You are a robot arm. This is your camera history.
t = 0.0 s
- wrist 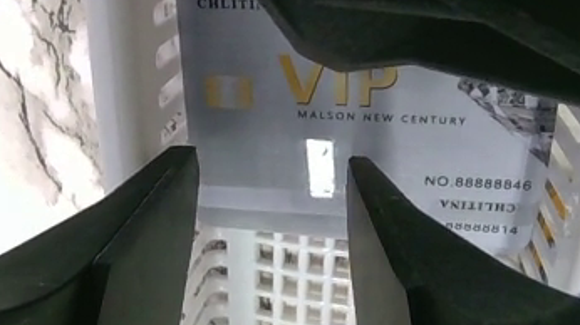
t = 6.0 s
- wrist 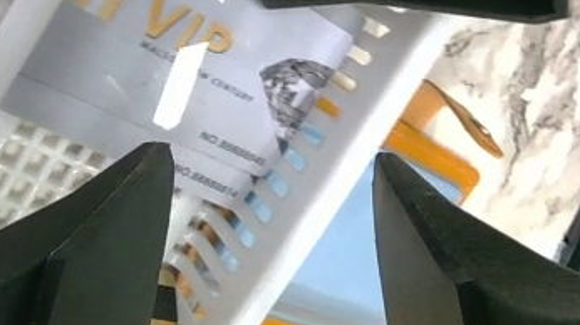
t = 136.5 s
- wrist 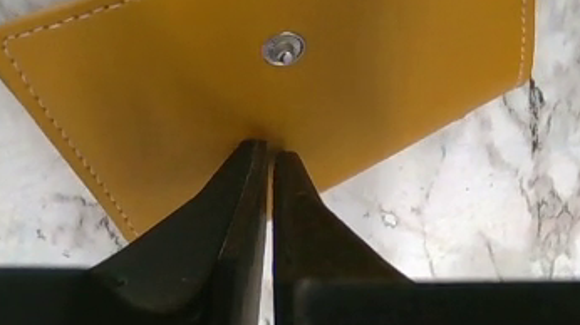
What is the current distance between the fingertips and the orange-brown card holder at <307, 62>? about 2.8 cm
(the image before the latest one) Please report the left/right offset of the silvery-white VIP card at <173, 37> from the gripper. left 2.8 cm
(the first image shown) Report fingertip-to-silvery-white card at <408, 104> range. about 3.7 cm
